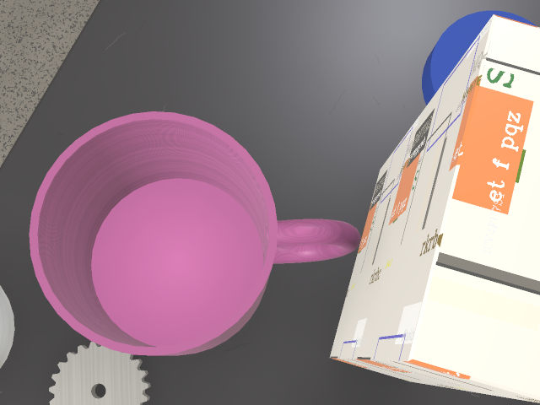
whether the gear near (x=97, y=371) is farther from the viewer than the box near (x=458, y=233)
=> Yep
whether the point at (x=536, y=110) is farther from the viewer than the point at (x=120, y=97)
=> Nope
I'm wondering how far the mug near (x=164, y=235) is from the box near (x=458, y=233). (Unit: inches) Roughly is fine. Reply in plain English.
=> Estimated: 8 in.
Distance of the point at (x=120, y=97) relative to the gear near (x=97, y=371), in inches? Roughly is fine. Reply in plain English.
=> Roughly 5 in.
